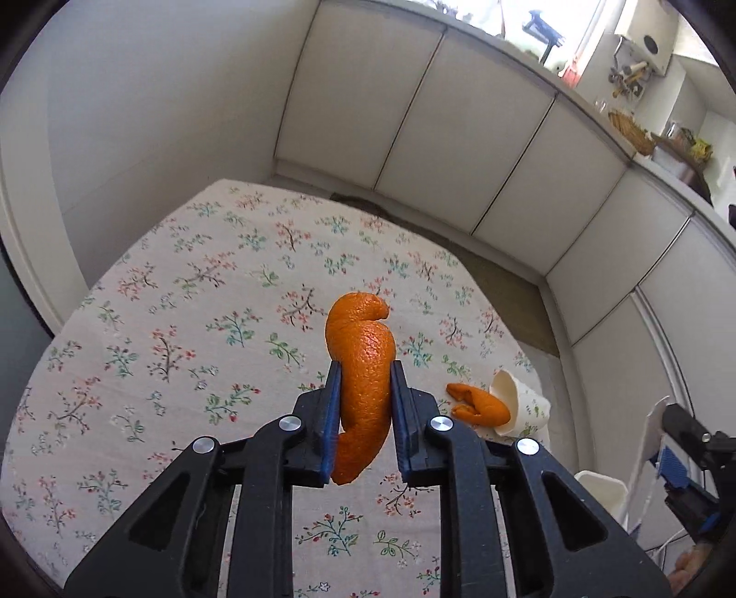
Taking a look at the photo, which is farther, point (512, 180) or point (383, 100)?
point (512, 180)

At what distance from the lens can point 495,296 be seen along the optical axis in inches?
37.21

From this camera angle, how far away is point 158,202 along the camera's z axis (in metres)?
0.441

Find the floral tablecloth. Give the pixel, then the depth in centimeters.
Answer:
[183,323], 24.3 centimeters

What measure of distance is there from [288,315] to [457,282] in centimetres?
27.4

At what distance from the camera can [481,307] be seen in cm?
43.1

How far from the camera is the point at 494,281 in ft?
3.290

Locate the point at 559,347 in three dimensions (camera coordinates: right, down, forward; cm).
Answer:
(71.9, 17.6, 88.1)

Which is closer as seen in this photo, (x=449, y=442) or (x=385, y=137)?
(x=449, y=442)

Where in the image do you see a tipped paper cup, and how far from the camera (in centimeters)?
[522, 405], 26.8 centimeters

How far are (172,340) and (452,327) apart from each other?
337 mm

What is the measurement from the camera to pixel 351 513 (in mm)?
187

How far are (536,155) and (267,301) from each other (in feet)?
3.069

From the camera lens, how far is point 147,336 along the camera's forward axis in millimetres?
216

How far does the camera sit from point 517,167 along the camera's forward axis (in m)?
0.783

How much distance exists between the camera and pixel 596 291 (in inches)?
28.83

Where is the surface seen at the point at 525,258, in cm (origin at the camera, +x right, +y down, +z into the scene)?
(64.3, -17.1, 102.3)

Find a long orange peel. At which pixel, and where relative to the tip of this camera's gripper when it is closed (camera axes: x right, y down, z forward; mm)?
[363, 368], offset (-1, -8, -21)

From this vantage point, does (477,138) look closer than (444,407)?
No

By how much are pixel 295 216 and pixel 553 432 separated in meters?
0.858
